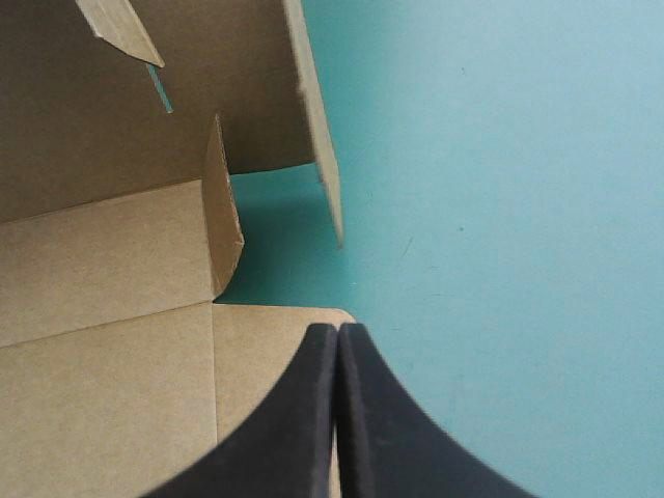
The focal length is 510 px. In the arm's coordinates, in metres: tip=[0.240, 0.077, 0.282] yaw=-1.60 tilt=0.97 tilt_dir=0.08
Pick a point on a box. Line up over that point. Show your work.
Box: at (128, 372)
Going straight down, the gripper lands at: (381, 485)
Offset right in the image ≈ -0.159 m
Offset up in the image ≈ 0.063 m
Image right, in the arm's axes = (cos(yaw), sin(yaw)) = (cos(-1.60), sin(-1.60)) = (-0.029, -1.000)
Image up, in the arm's axes = (-sin(yaw), cos(yaw)) = (1.000, -0.029)
Move = offset right × image right + offset up × image up = -0.159 × (-0.029, -1.000) + 0.063 × (1.000, -0.029) = (0.068, 0.157) m
New position = tip + move = (0.240, 0.077) + (0.068, 0.157) = (0.308, 0.234) m
Length of the move = √(0.068² + 0.157²) = 0.171 m
Lined up before the move (within 0.02 m)? 0.171 ≥ 0.02, so no
